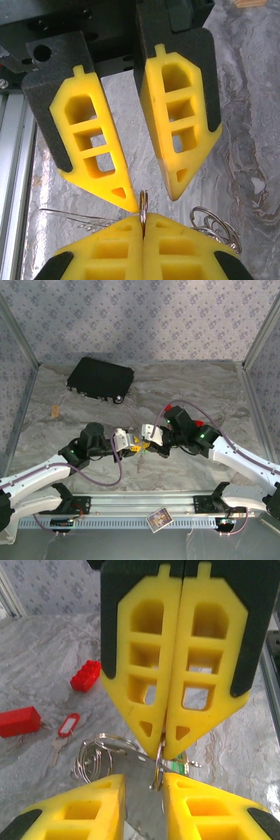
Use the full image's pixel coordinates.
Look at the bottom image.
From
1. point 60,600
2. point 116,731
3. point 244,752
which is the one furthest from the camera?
point 60,600

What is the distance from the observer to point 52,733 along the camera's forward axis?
353 millimetres

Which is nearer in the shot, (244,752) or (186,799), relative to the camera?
(186,799)

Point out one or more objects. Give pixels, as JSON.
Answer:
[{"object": "keyring", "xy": [158, 761]}]

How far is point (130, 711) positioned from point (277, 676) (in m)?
0.362

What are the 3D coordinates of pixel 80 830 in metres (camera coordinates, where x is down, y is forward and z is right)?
(0.034, 0.059, -0.016)

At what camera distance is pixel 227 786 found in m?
0.261

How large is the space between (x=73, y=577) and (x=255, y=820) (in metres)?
0.753

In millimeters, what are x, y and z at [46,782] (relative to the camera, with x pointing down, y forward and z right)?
(108, 297, -123)

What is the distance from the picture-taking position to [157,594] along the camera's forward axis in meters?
0.069

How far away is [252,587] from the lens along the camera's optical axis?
0.206 ft

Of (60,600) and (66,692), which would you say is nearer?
(66,692)

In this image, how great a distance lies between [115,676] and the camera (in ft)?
0.266

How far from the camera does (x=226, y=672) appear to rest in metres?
0.071

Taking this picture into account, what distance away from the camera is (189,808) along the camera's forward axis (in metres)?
0.072

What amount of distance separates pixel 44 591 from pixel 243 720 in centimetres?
70.3

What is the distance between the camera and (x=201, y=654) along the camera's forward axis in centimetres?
7.6

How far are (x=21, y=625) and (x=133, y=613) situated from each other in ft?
2.282
